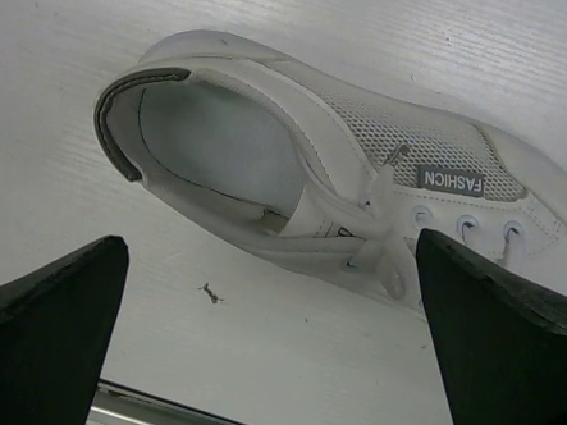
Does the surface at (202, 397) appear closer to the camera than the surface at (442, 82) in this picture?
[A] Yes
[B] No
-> [B]
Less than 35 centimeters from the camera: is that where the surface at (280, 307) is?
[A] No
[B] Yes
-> [B]
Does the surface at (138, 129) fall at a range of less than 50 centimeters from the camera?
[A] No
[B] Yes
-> [B]
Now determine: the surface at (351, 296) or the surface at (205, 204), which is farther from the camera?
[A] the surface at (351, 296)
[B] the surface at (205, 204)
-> [A]
